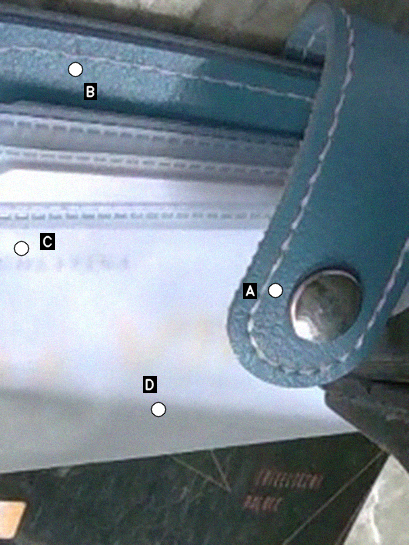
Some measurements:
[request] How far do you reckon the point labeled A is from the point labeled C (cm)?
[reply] Around 3.3 cm.
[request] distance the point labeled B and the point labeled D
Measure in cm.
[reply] Around 6.0 cm.
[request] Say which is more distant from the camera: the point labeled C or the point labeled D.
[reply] The point labeled D.
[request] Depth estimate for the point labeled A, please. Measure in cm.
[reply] Around 11.0 cm.
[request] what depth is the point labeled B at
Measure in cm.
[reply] Around 10.6 cm.
